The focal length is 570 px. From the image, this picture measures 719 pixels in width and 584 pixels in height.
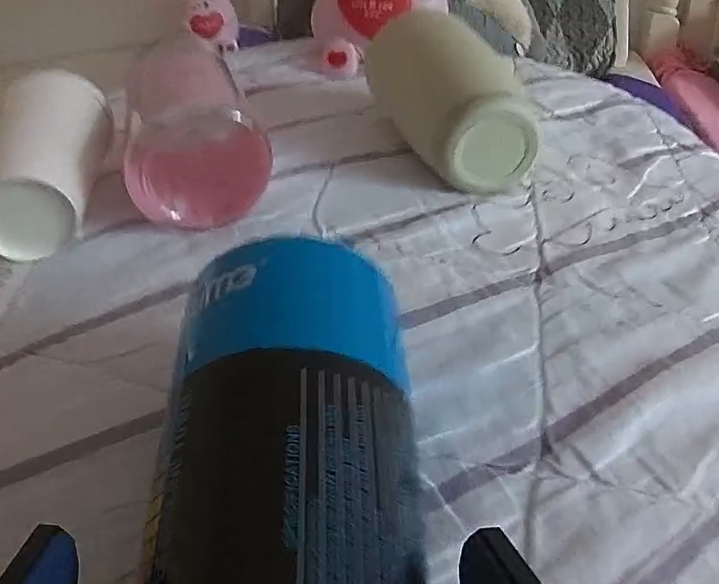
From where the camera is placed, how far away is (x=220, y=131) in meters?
0.241

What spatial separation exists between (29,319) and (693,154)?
1.430 ft

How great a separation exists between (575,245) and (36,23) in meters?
1.726

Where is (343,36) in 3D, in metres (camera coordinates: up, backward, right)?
(0.213, -0.438, -0.006)

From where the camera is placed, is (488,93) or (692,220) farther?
(692,220)

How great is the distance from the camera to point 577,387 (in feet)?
0.633

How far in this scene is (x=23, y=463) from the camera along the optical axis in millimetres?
162

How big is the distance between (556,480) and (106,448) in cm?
14.7

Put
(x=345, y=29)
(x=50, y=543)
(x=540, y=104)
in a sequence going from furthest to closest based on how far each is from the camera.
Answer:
1. (x=345, y=29)
2. (x=540, y=104)
3. (x=50, y=543)

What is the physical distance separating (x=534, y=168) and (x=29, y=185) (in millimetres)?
268

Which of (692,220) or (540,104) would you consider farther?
(540,104)

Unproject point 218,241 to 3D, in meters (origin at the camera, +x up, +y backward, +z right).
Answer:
(0.024, -0.257, -0.065)

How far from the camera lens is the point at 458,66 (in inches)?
10.91

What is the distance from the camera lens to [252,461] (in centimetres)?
10.4

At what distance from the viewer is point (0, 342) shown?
0.206 m

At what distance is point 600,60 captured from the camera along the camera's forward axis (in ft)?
3.176

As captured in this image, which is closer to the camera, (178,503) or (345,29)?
(178,503)

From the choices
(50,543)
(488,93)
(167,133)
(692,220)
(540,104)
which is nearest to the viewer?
(50,543)

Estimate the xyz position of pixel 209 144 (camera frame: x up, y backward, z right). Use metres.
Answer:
(0.068, -0.243, -0.065)

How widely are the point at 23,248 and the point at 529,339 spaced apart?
234 mm

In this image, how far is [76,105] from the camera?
0.266 meters

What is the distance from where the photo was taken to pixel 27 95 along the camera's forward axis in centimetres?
25.5
